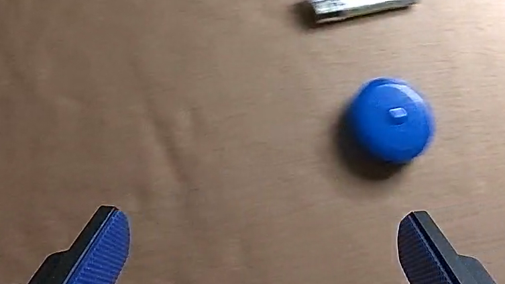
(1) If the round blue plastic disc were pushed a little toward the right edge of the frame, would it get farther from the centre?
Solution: yes
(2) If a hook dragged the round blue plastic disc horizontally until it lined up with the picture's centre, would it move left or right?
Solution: left
